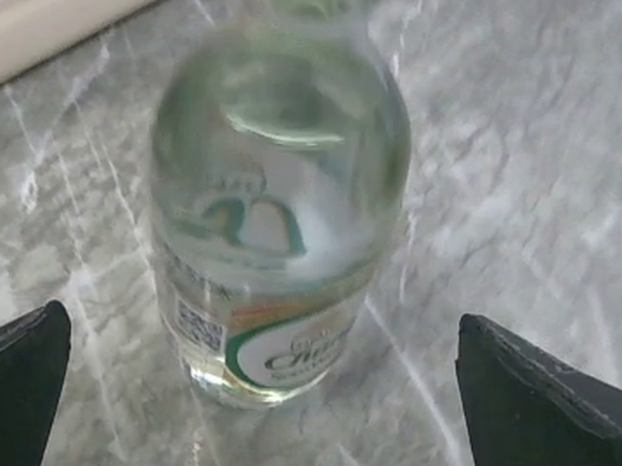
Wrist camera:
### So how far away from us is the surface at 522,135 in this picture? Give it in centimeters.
33.7 cm

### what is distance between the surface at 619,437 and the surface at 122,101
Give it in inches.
10.9 in

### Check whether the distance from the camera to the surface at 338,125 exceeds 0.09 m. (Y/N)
Y

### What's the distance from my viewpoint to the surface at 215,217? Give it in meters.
0.149 m

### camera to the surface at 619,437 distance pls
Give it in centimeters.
8.2 cm

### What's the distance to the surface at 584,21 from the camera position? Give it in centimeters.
40.1 cm

